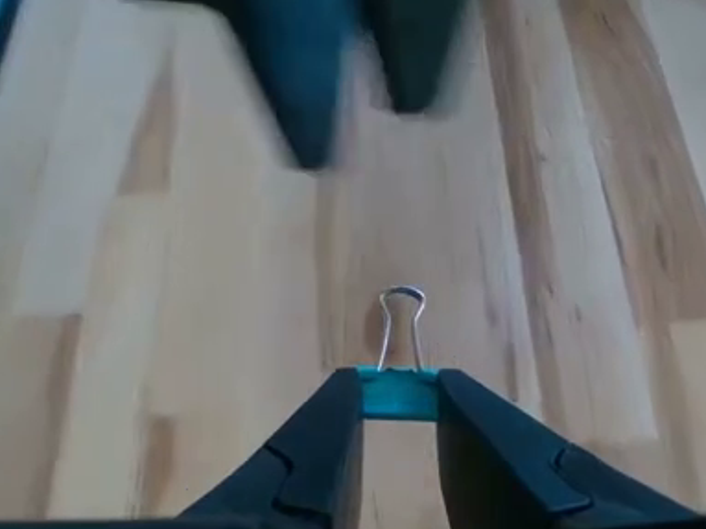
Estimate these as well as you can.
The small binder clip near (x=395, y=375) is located 0.4 cm from the end effector's fingertips.
